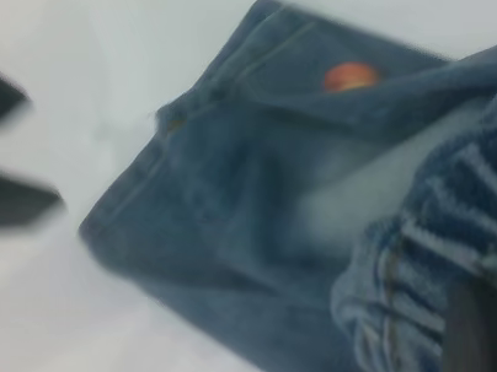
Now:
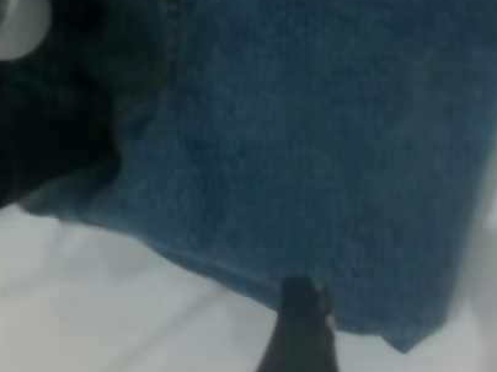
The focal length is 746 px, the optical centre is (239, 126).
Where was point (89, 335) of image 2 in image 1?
out of view
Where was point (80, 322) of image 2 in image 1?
out of view
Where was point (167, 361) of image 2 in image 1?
out of view
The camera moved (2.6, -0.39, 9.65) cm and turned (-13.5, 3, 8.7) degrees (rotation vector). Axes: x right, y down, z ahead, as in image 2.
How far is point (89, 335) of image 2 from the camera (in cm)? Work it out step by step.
In image 1: out of view, so can't triangulate
Depth ~ 27.9 cm
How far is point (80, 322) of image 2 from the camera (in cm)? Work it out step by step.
In image 1: out of view, so can't triangulate
Depth ~ 28.2 cm
